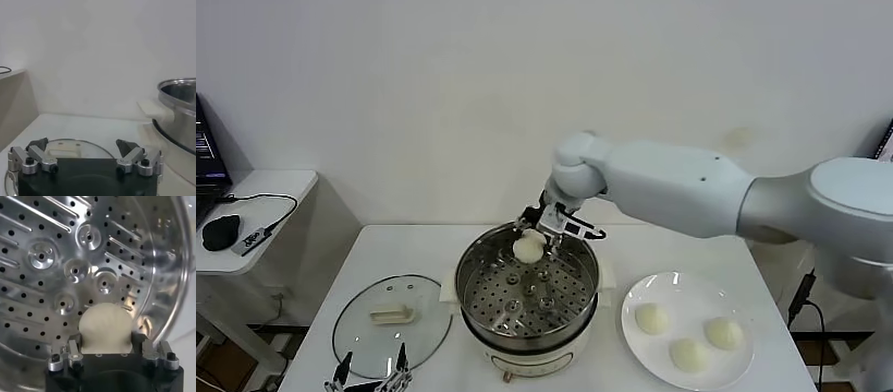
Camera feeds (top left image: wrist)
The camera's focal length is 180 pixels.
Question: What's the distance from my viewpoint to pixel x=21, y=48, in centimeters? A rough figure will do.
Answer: 72 centimeters from the camera.

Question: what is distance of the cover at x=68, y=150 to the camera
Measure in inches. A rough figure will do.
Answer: Depth: 17 inches.

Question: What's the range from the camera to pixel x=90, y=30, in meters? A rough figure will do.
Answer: Somewhere near 0.68 meters.

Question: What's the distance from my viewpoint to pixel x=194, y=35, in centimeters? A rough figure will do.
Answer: Around 65 centimeters.

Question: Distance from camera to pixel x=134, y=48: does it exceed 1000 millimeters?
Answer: No

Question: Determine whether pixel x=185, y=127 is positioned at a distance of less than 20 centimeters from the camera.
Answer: No

